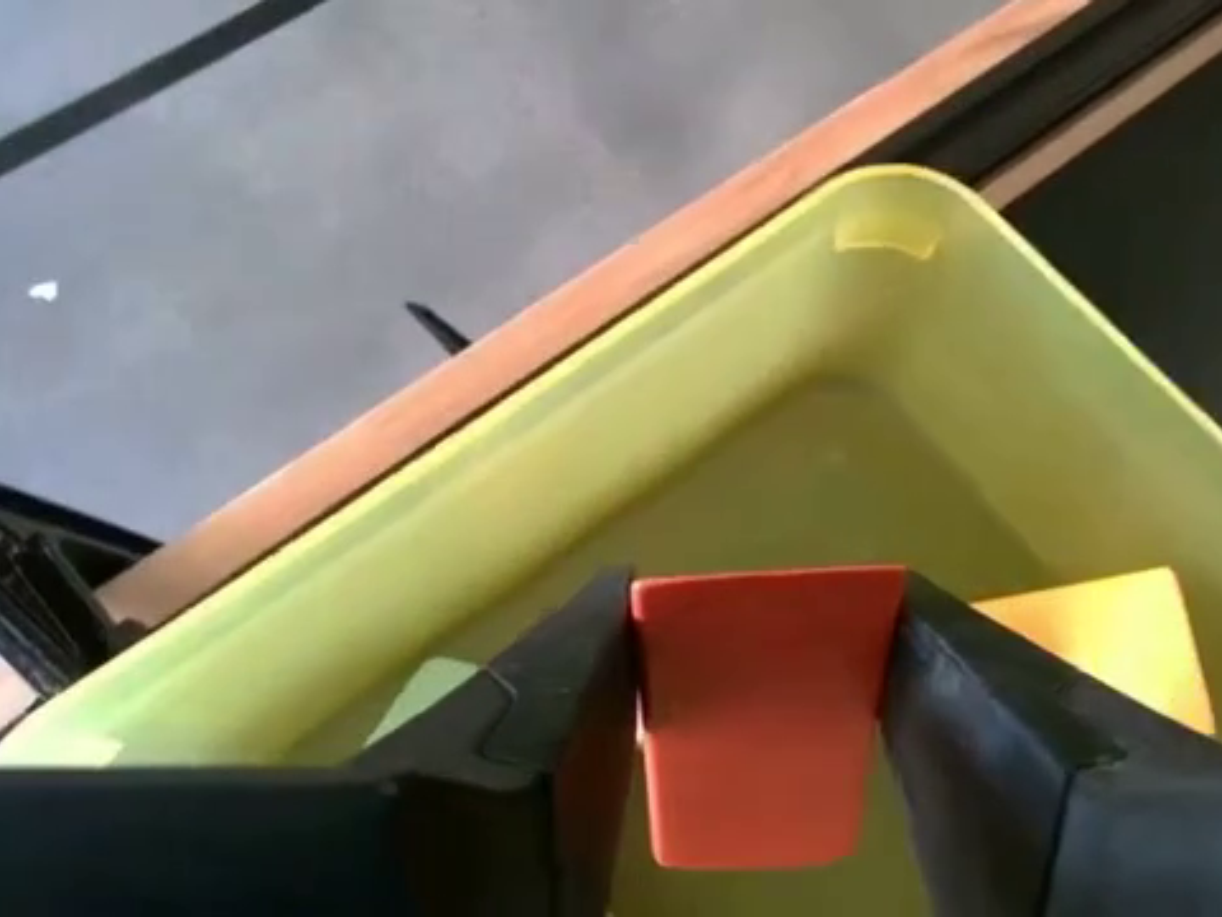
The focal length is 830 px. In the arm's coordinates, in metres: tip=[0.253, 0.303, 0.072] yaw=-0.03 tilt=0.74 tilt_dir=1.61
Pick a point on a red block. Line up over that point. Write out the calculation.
Red block: at (762, 640)
Where the gripper would land: (761, 609)
Error right in the picture ≈ 0.000 m
Error up in the picture ≈ -0.006 m
Picture right, in the arm's axes = (cos(yaw), sin(yaw)) = (cos(-0.03), sin(-0.03)) = (1.000, -0.030)
Picture up, in the arm's axes = (-sin(yaw), cos(yaw)) = (0.030, 1.000)
Move = error right · picture right + error up · picture up = 0.000 · (1.000, -0.030) + (-0.006) · (0.030, 1.000) = (0.000, -0.006) m
Goal = tip + move = (0.253, 0.303) + (0.000, -0.006) = (0.253, 0.297) m
Distance to move = √(0.000² + (-0.006)²) = 0.006 m
Already lined up (within 0.02 m)? 0.006 < 0.02, so yes
